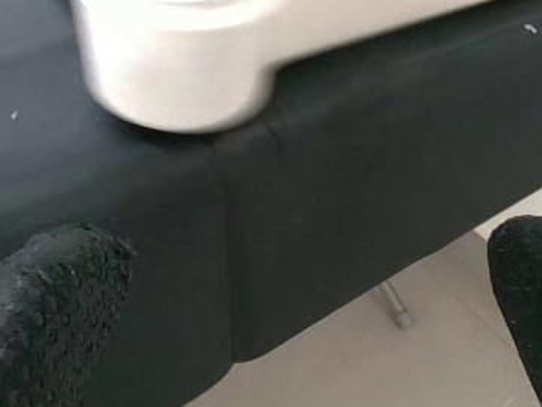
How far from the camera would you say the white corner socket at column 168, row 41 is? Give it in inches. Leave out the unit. 6.6
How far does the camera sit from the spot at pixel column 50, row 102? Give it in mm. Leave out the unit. 191
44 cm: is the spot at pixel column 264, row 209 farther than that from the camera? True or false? false
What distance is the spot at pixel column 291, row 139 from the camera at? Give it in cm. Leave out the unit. 19.9
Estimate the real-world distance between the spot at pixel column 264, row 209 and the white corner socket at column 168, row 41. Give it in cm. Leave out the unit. 6.6
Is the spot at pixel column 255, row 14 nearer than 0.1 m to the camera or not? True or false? false
